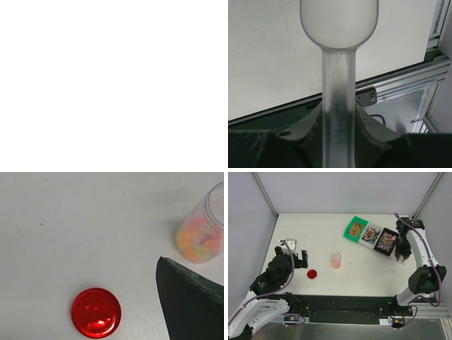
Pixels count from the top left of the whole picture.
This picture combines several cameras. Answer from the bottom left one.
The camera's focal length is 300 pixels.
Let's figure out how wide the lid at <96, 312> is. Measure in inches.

2.5 in

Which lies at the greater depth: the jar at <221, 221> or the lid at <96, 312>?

The lid

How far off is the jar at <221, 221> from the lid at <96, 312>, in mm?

185 mm

